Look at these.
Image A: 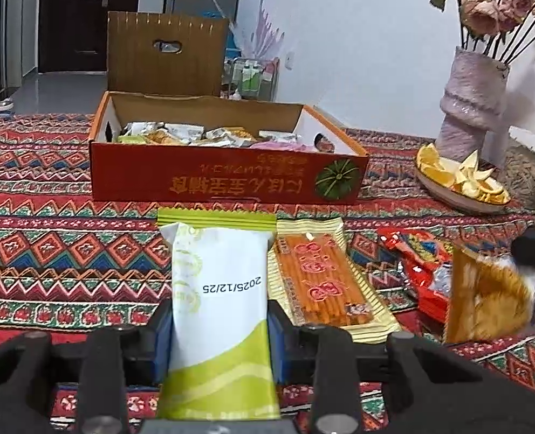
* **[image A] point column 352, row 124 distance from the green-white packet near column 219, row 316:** 139.3 cm.
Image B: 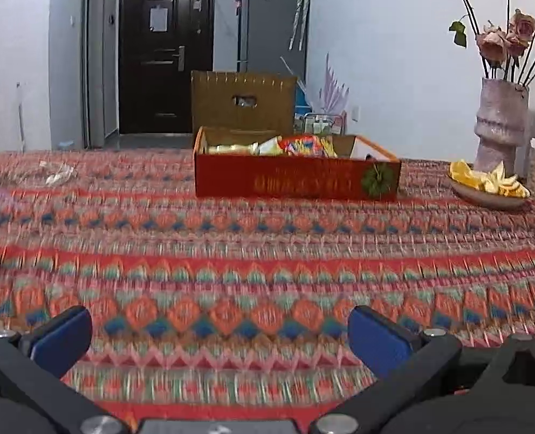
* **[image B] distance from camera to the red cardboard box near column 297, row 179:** 60.4 cm.
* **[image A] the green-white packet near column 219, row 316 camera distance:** 12.7 cm.
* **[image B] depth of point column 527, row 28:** 63.5 cm.
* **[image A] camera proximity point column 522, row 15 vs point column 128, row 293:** Point column 128, row 293.
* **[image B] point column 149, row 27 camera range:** 435.0 cm.
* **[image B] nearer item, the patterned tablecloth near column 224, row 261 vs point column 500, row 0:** The patterned tablecloth near column 224, row 261.
